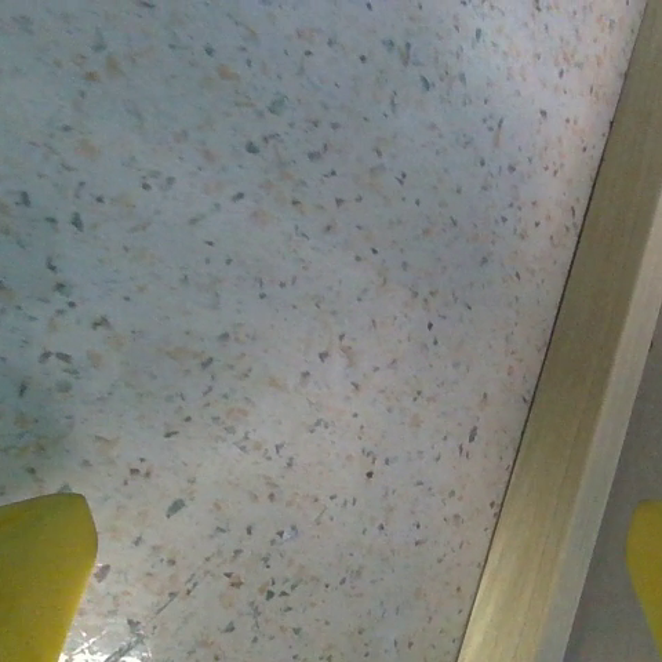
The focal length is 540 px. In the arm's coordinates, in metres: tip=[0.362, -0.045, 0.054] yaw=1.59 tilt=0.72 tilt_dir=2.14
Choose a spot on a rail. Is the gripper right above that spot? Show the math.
Rail: pixel (599, 359)
Where the gripper would land: (250, 457)
Gap right in the image ≈ 0.113 m
Gap up in the image ≈ 0.015 m
Image right, in the arm's axes = (cos(yaw), sin(yaw)) = (cos(1.59), sin(1.59)) = (-0.019, 1.000)
Image up, in the arm's axes = (-sin(yaw), cos(yaw)) = (-1.000, -0.019)
Move = gap right × image right + gap up × image up = 0.113 × (-0.019, 1.000) + 0.015 × (-1.000, -0.019) = (-0.017, 0.113) m
Target = tip + move = (0.362, -0.045) + (-0.017, 0.113) = (0.345, 0.068) m
Length of the move = √((-0.017)² + 0.113²) = 0.114 m
Lined up (within 0.02 m)? 0.114 ≥ 0.02, so no
